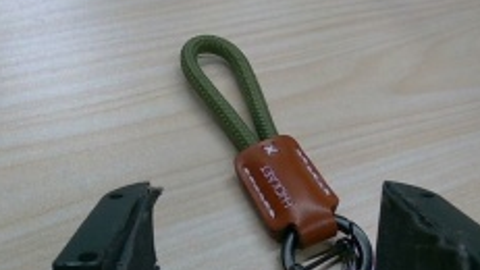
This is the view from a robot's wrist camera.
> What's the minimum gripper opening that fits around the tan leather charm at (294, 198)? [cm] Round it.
2
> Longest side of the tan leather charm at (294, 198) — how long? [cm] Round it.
4
